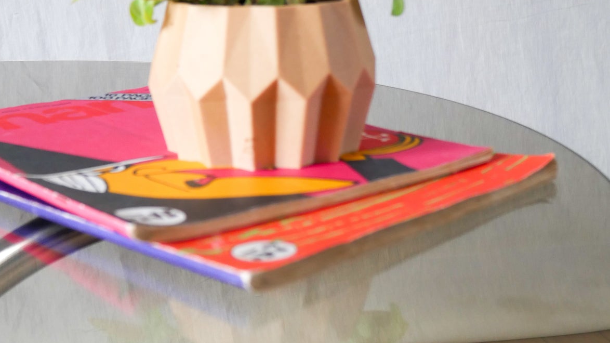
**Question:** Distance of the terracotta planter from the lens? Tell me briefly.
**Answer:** 0.636 meters or so.

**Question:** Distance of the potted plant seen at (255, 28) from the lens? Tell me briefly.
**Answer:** 0.639 meters or so.

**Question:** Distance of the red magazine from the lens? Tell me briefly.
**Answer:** 0.617 meters or so.

